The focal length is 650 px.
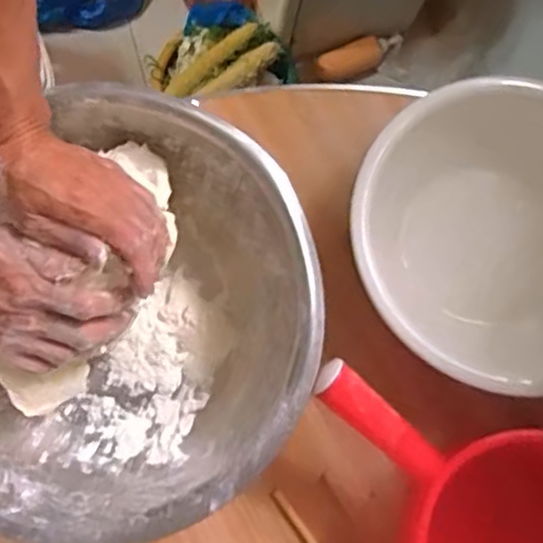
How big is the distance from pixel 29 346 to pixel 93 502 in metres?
0.138

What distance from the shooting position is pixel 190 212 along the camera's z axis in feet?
2.079

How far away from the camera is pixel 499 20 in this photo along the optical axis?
4.153 feet

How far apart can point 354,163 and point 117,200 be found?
27.7 centimetres

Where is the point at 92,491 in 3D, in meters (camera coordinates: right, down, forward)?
(-0.152, 0.183, 0.541)

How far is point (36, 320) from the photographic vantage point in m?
0.472

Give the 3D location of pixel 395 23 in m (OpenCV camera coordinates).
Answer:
(0.257, -0.527, 1.364)

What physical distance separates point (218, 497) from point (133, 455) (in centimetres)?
12.4

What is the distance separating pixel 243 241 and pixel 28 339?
0.218 metres

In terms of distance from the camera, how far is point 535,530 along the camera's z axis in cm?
55.9

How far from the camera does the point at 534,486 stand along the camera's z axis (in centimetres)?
56.6

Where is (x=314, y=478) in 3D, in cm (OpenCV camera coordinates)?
(3.6, 18.6, 61.0)

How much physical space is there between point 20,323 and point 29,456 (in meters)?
0.158

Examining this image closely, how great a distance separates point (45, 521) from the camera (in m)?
0.483

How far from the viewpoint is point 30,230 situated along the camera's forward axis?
0.454m

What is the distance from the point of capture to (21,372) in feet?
1.633

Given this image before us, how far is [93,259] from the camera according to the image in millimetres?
456
